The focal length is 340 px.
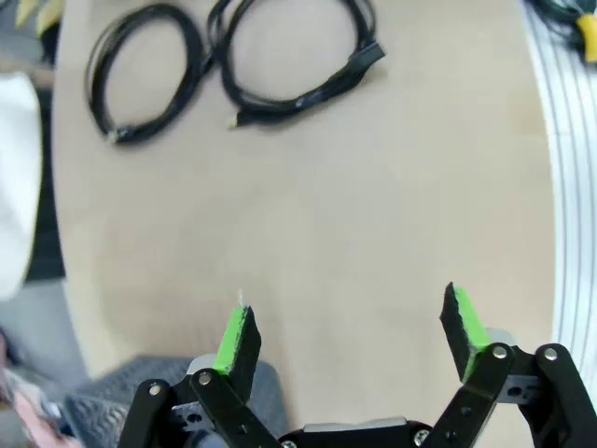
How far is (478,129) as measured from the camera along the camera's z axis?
27.8cm

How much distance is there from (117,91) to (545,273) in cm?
52.1

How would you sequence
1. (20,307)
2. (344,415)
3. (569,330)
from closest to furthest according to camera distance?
(344,415) → (569,330) → (20,307)

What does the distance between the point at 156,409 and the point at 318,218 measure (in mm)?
250

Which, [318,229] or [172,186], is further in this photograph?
[172,186]

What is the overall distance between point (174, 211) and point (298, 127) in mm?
158

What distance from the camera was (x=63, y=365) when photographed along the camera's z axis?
1675mm

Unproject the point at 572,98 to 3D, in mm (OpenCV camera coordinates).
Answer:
(411, -197, 361)

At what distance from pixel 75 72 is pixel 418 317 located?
0.526m

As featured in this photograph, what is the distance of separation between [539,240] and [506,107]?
0.133 meters

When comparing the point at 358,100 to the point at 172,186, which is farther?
the point at 172,186

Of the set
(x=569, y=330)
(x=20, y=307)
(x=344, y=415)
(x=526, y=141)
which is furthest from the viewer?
(x=20, y=307)

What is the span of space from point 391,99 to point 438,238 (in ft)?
0.448

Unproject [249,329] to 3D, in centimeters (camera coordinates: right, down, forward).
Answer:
(-2.0, 4.0, 13.2)

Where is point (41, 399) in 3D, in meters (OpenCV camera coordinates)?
(-1.700, 1.123, 1.544)

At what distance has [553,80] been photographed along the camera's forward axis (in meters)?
0.365

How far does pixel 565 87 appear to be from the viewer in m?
0.362

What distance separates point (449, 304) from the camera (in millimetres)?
129

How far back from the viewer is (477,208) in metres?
0.286

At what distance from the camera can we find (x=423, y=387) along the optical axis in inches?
12.30

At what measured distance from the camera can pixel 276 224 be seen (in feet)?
1.068

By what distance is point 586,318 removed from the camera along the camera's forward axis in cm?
39.1

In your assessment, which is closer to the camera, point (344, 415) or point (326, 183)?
point (326, 183)
